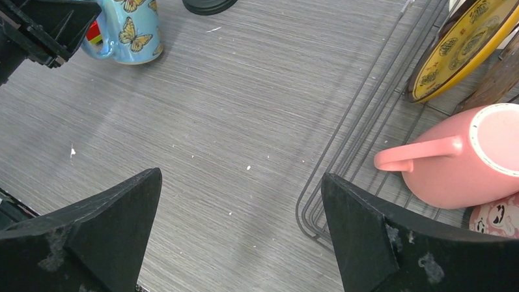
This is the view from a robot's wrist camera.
Prompt: The pink mug near <458, 164> sits on which side of the fingers, left or right? Answer in JSON.
Response: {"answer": "right"}

Prompt: What's the distance between the gripper's fingertips and the blue handle? Answer in inches. Answer in JSON.
Response: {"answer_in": 13.2}

Prompt: Quick check: fingertips to the pink mug near <458, 164>, along the approach axis, how far? Answer in inches. Answer in JSON.
Response: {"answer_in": 1.8}

